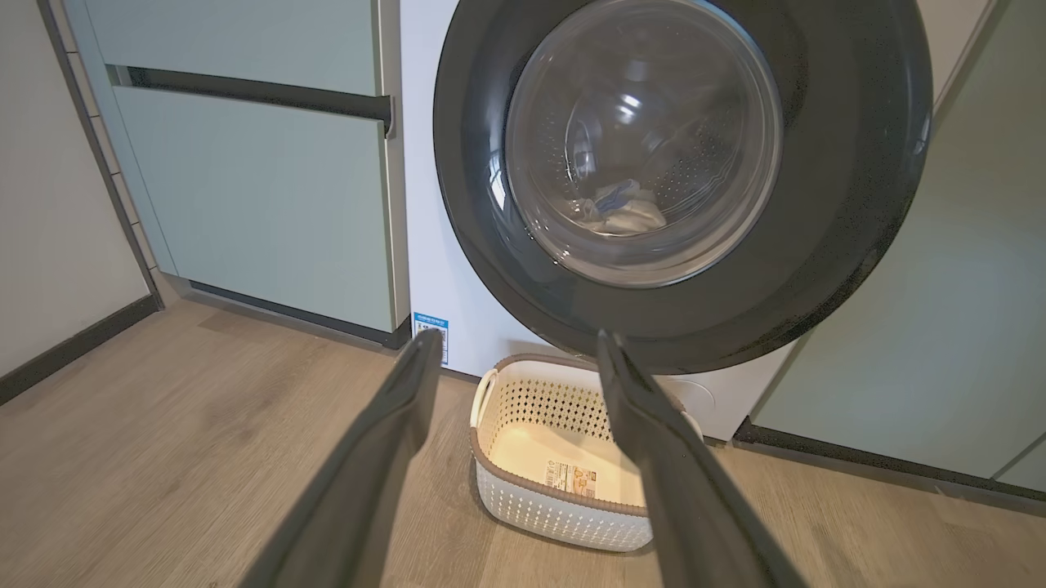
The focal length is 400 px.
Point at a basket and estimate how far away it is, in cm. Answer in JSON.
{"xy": [528, 423], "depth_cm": 70.0}
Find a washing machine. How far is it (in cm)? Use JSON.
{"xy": [666, 145], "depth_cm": 47.8}
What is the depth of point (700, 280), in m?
0.41
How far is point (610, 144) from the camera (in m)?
0.50
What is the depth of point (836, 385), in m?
0.58
